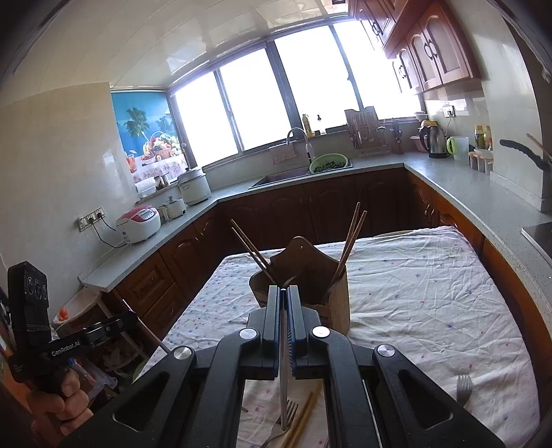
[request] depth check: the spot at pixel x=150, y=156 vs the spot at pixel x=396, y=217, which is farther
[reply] the spot at pixel x=150, y=156
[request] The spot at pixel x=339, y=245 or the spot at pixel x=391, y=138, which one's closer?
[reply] the spot at pixel x=339, y=245
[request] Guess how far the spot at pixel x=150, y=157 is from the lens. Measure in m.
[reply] approximately 1.78 m
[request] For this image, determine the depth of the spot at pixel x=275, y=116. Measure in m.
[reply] approximately 1.93 m
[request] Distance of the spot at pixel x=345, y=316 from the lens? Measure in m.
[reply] approximately 0.33 m
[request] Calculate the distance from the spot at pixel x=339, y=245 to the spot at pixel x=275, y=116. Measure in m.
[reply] approximately 1.83 m
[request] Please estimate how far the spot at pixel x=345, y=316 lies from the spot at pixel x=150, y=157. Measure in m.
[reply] approximately 2.25 m
